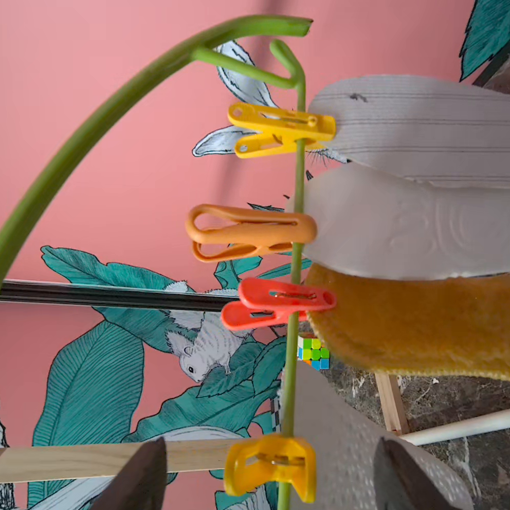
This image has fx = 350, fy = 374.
If the items were listed from top to bottom as they appear in the image, would the red clip located at (275,299) come before the yellow clip located at (261,450)? Return JSON.
Answer: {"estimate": "yes"}
Assuming the lens faces north, is the mustard insole located at (430,338) east or west of the red clip located at (275,299)? Return JSON.
Answer: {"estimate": "east"}
If I want a cropped picture showing the mustard insole located at (430,338) without the yellow clip located at (261,450), should I cut from the left or right side? Return JSON.
Answer: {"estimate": "left"}
